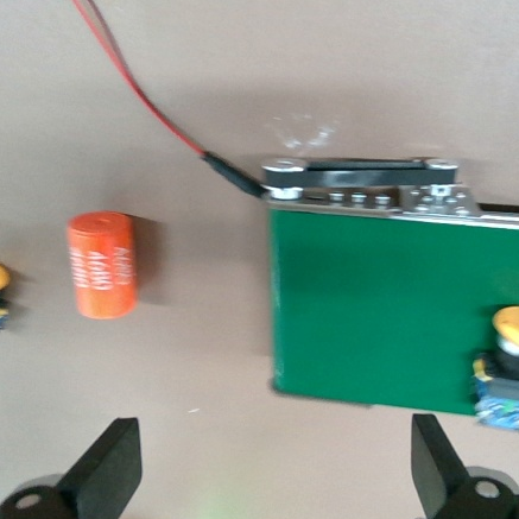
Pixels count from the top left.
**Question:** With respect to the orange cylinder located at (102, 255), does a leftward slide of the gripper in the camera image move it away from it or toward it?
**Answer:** toward it

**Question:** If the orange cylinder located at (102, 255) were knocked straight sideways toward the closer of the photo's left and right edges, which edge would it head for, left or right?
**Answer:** left

